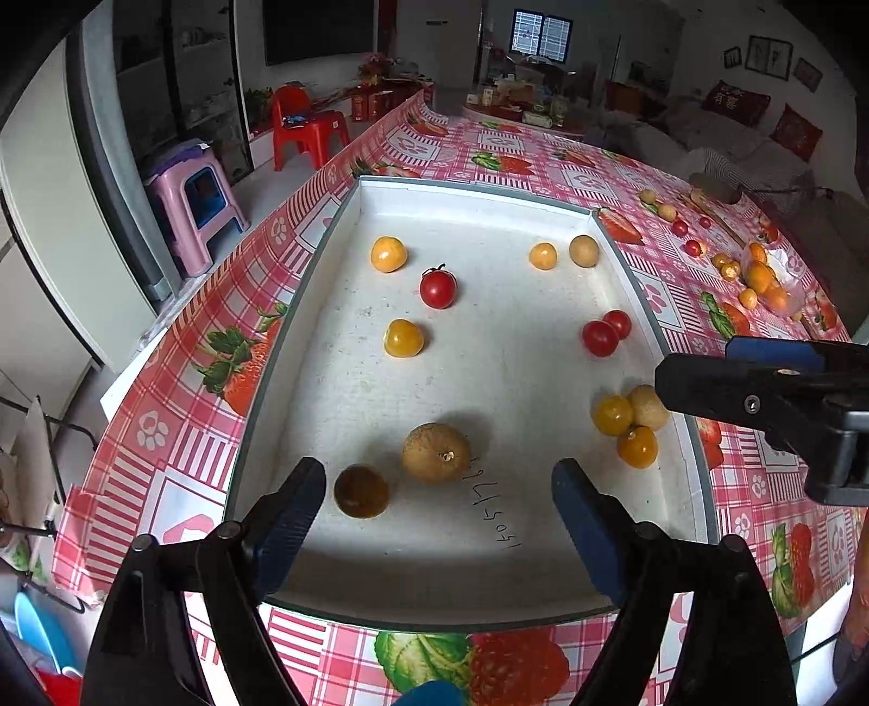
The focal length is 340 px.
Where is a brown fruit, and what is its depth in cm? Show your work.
Location: (435, 453)
Endpoints: (401, 456), (471, 450)
Size in pixels = sqrt((471 - 401)**2 + (456 - 450)**2) = 70 px
Real size ~ 2.8 cm
Depth = focal length * real size / size in pixels = 340 * 2.8 / 70 = 13.6 cm
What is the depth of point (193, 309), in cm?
13.1
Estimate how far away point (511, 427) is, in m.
0.16
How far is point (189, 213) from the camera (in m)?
0.89
